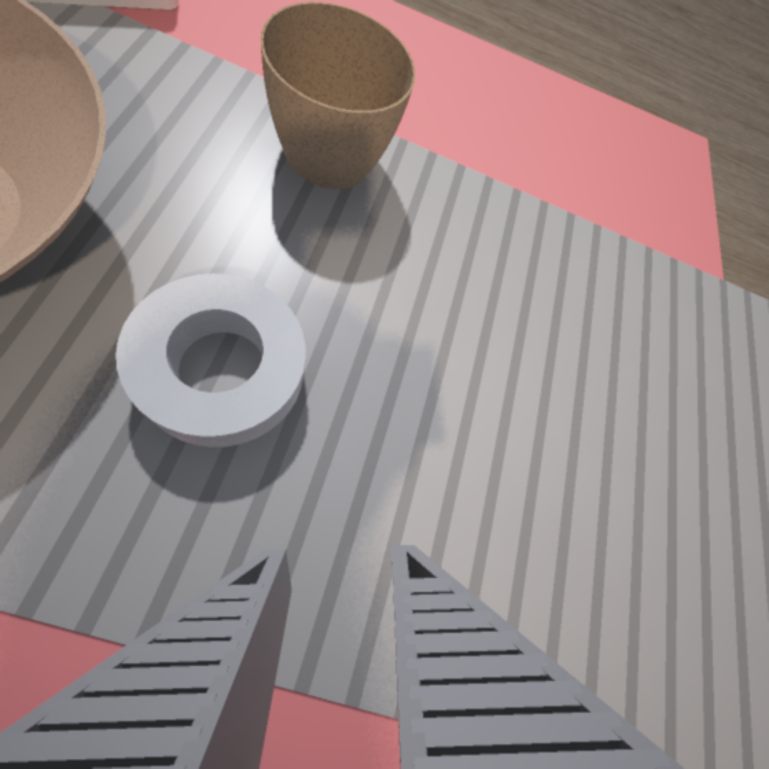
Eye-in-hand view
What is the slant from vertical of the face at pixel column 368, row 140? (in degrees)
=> 6
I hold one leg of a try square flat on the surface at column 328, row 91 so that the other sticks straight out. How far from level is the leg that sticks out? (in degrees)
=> 16
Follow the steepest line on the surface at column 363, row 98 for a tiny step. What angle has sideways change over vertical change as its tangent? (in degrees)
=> 14
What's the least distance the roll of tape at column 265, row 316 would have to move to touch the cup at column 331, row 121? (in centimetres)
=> 6.7
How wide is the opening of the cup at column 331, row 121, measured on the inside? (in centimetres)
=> 6.1
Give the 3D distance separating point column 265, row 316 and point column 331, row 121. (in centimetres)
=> 8.1
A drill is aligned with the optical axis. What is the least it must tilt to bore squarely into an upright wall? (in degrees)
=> 66
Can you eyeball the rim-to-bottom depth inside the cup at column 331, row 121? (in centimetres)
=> 4.5
